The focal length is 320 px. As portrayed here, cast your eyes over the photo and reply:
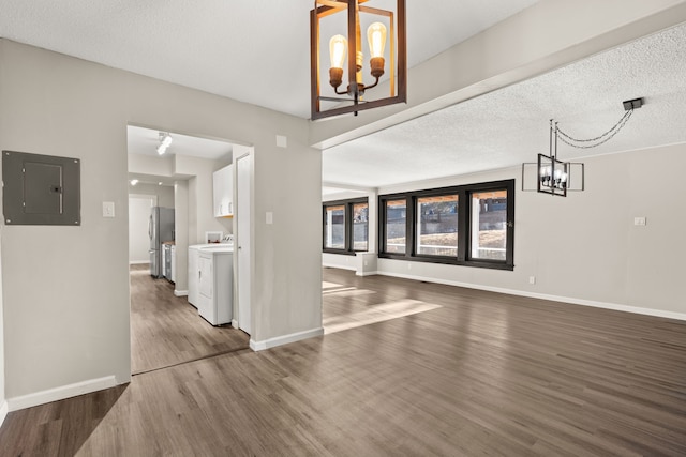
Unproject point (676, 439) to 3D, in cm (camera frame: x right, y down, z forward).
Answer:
(195, 124, 188)

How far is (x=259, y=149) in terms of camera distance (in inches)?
127

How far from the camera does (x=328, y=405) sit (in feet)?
7.29

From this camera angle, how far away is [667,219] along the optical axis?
4547 millimetres

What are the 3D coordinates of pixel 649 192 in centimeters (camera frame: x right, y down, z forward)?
(449, -53, 471)

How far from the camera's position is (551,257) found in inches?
223

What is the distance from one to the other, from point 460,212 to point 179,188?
5.81 metres

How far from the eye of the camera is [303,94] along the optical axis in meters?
2.95

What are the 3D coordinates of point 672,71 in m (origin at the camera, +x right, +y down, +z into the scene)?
(2.48, -1.19, 2.41)

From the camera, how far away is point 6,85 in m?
2.11

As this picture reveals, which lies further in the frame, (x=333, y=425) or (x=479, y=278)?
(x=479, y=278)

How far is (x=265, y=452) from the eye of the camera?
1752 millimetres

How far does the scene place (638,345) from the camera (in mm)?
3422

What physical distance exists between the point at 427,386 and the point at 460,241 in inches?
201

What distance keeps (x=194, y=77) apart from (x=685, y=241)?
20.8ft

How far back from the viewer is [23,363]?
85.1 inches

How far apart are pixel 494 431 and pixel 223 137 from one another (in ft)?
10.2

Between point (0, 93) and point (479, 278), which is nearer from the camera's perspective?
point (0, 93)

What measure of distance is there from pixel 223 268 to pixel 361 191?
5.41 metres

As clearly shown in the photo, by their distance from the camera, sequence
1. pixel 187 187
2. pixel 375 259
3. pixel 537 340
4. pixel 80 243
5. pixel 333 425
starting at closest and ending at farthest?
pixel 333 425, pixel 80 243, pixel 537 340, pixel 187 187, pixel 375 259

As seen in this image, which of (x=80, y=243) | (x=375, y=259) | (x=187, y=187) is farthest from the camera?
(x=375, y=259)

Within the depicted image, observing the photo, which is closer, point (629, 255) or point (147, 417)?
point (147, 417)

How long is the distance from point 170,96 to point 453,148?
3.65 metres
